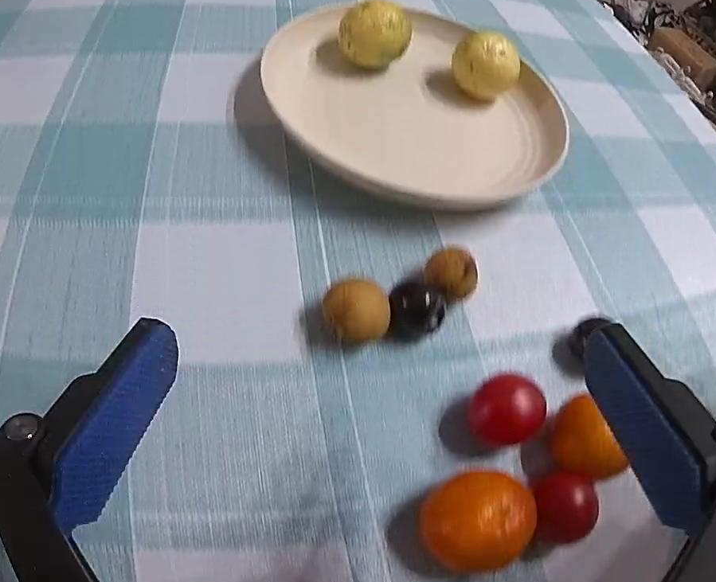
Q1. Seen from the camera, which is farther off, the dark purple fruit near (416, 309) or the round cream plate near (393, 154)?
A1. The round cream plate

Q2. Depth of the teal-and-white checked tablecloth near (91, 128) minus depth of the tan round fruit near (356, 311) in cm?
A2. 5.3 centimetres

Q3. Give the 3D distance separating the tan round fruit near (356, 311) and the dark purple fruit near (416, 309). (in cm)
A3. 2.8 centimetres

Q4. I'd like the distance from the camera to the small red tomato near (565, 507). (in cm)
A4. 16.6 centimetres

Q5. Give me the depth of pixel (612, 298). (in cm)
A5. 25.5 centimetres

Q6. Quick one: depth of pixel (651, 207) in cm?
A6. 30.5 centimetres

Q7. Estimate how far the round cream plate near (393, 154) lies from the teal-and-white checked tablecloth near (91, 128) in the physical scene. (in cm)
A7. 18.7 centimetres

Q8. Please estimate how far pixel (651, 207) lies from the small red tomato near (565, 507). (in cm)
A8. 23.8 centimetres

